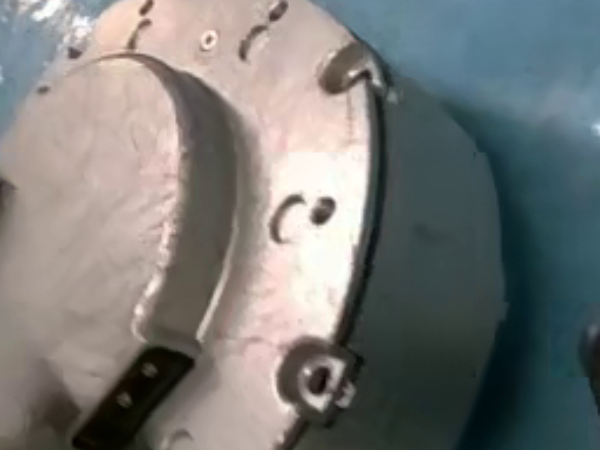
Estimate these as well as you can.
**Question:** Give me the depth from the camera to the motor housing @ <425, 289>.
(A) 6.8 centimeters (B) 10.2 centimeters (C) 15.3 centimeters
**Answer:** (B)

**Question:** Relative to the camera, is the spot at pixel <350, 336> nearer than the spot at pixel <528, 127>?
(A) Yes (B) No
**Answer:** (A)

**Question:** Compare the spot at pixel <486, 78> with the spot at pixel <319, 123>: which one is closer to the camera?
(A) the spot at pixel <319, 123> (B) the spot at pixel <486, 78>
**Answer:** (A)

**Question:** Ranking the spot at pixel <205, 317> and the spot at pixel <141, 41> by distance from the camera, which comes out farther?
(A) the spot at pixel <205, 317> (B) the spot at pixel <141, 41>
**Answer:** (B)

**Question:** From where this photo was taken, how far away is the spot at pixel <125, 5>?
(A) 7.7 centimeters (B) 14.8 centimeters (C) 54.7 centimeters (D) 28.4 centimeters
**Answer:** (B)

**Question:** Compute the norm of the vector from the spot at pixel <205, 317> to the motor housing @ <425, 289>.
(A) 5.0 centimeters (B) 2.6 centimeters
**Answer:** (B)

